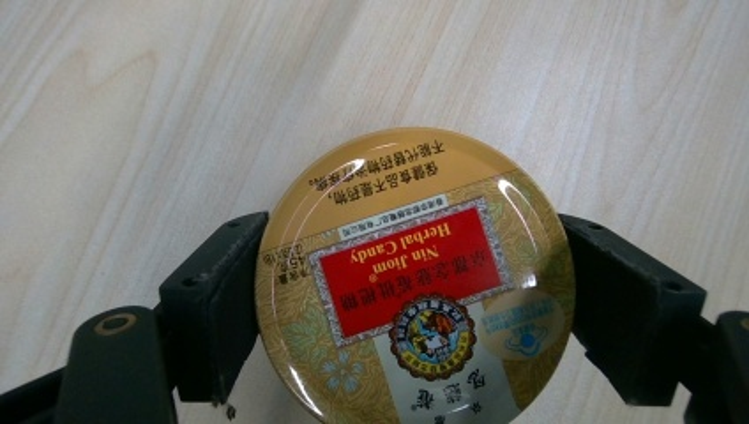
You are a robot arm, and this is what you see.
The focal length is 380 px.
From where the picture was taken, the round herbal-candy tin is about 8 cm away.
